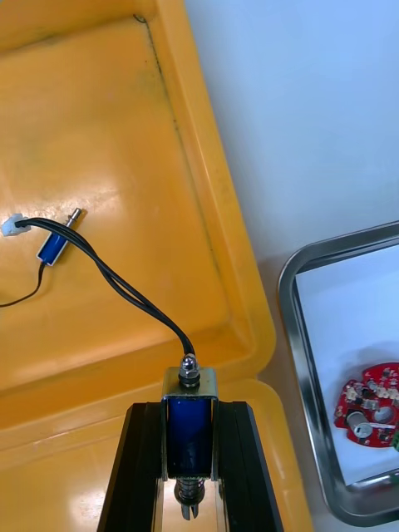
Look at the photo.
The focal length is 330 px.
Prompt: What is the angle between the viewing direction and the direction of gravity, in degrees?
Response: 8

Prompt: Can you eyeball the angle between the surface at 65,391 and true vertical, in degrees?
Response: 2

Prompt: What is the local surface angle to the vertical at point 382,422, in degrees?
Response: 85

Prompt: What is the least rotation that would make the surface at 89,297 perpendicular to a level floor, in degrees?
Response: 90

